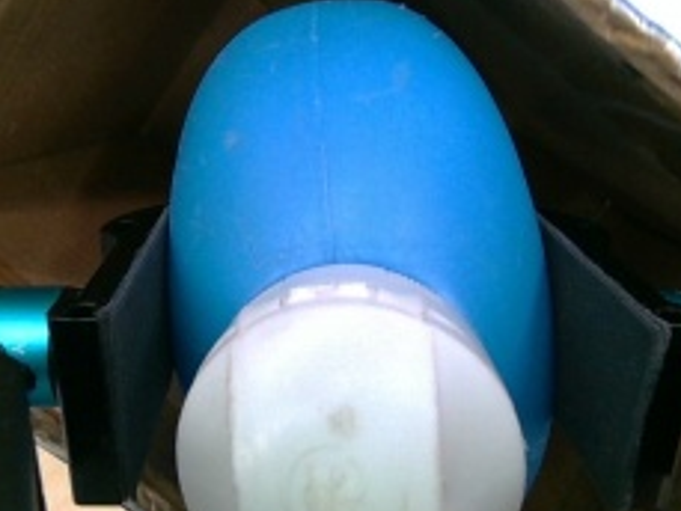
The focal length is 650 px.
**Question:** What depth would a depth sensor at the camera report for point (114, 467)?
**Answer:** Roughly 7.8cm from the viewpoint.

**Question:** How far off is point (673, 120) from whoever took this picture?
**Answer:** Around 8.7cm.

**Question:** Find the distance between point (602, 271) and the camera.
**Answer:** It's roughly 8.6cm from the lens.

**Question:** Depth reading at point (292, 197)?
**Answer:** I'd estimate 8.4cm.

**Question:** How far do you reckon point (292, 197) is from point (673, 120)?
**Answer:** It's about 5.1cm.

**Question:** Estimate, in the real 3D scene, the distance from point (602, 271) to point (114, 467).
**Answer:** I'd say 6.7cm.

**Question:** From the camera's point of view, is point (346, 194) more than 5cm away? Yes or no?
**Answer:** yes

